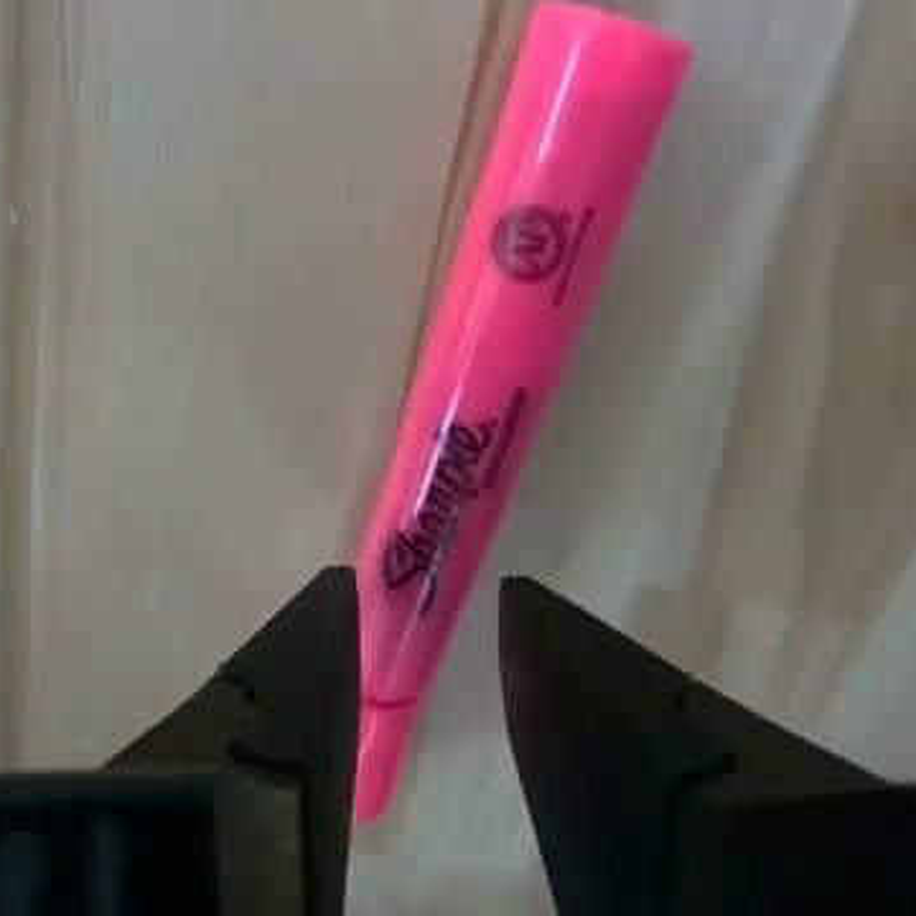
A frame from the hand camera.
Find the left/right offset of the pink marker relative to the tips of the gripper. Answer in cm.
1.5 cm to the right.

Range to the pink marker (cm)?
8.6 cm.

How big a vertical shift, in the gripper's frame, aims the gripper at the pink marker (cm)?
6.5 cm up.

